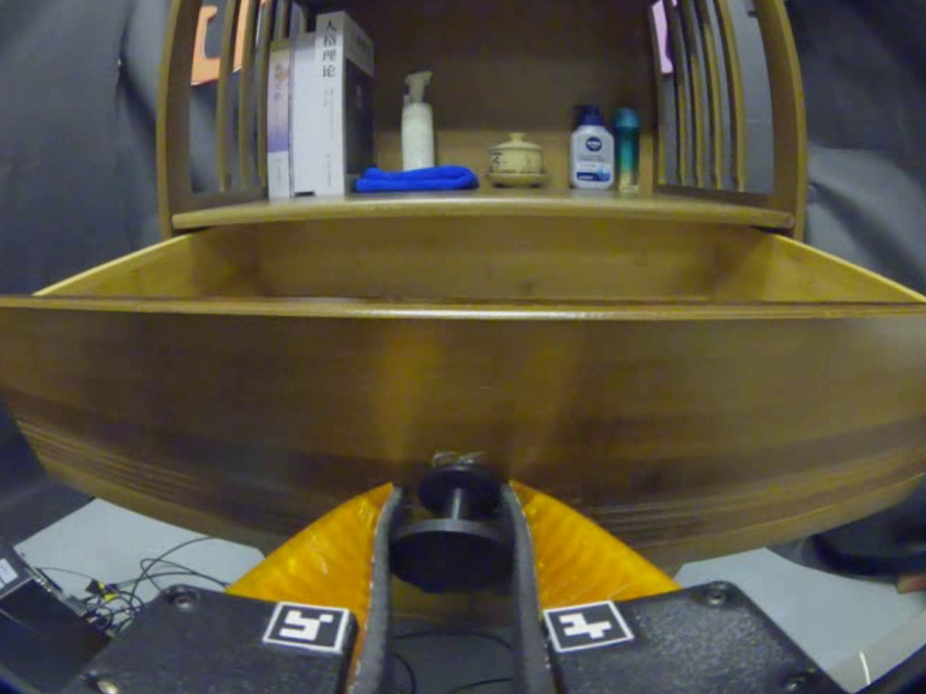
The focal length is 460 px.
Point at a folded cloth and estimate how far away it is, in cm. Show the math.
Location: (415, 178)
Endpoints: (356, 181), (475, 176)
Span in pixels = √((475 - 356)² + (181 - 176)²) = 119 px
Physical span ≈ 14.3 cm
Depth = focal length × physical span / span in pixels = 460 × 14.3 / 119 = 55.3 cm
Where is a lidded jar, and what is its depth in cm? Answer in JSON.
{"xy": [515, 160], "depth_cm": 56.7}
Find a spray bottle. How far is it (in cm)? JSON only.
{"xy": [418, 120], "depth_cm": 58.5}
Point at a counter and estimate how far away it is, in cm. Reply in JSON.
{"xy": [672, 212], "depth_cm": 31.5}
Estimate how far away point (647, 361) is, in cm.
12.7
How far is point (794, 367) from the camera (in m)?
0.126
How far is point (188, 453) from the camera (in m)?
0.143
